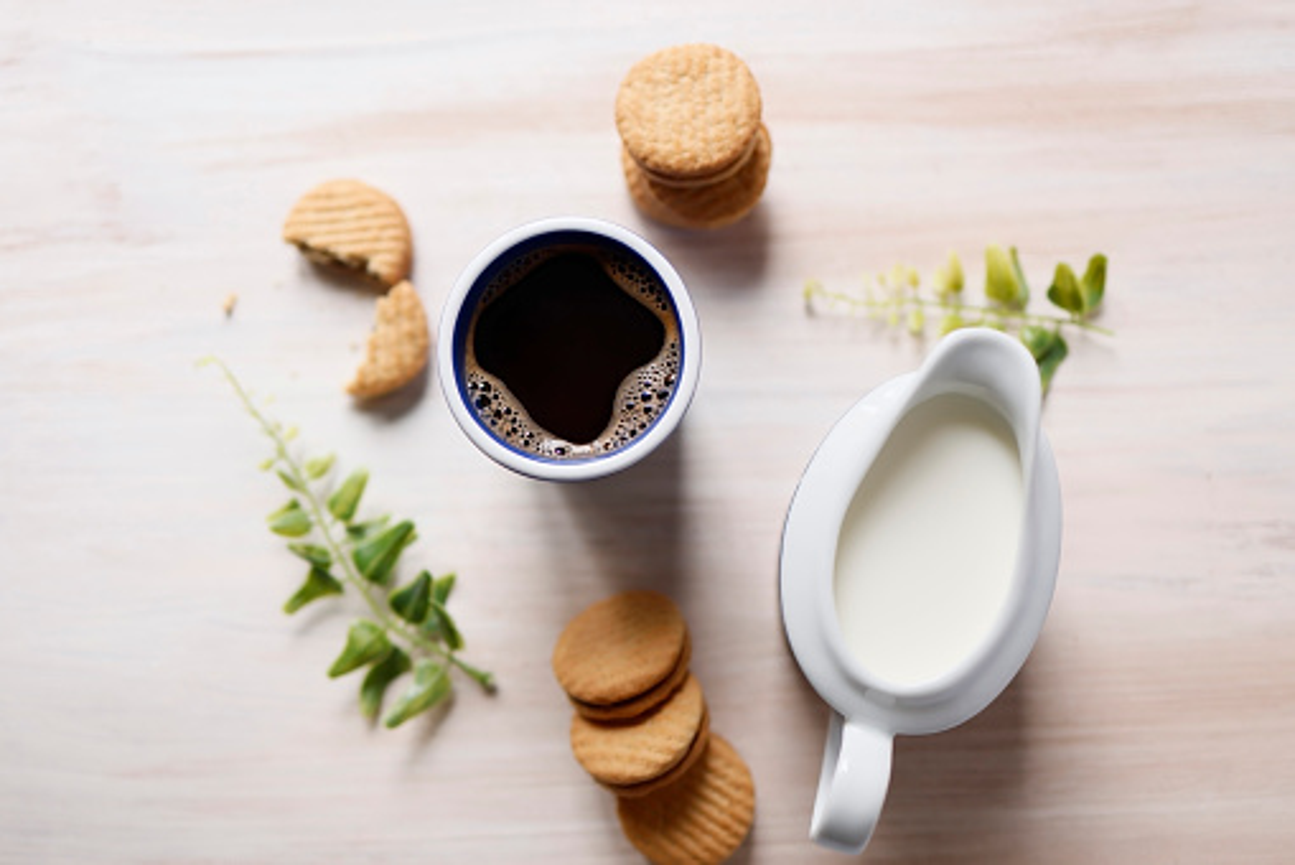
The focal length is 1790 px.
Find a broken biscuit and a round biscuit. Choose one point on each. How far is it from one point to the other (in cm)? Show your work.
Broken biscuit: at (352, 230), depth ≈ 60.9 cm
Round biscuit: at (703, 197), depth ≈ 60.1 cm
Gap across the image ≈ 12.0 cm
Depth gap = 60.9 - 60.1 = 0.8 cm
Total distance = √(gap across the image² + depth gap²) = √(12.0² + 0.8²) = 12.0 cm
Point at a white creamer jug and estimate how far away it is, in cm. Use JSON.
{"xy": [919, 563], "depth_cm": 54.9}
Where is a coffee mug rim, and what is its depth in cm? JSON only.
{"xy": [586, 464], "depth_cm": 53.3}
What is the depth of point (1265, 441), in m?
0.621
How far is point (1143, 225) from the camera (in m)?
0.620
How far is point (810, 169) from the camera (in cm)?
61.9
